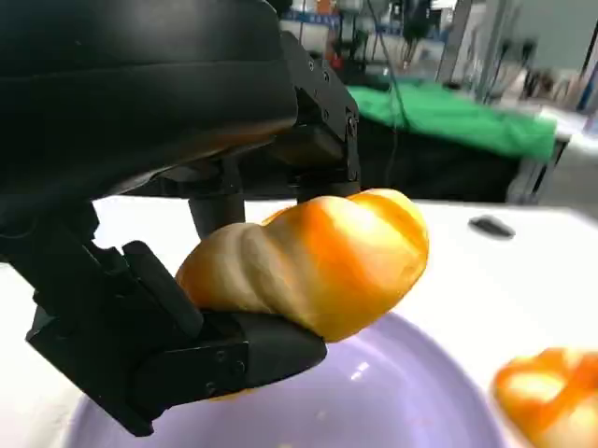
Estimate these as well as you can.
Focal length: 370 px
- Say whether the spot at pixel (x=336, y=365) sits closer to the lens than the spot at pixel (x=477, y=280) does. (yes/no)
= yes
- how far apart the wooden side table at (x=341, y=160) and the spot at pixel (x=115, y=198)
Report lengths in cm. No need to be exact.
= can't see any wooden side table
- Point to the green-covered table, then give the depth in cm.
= (x=467, y=117), 76 cm
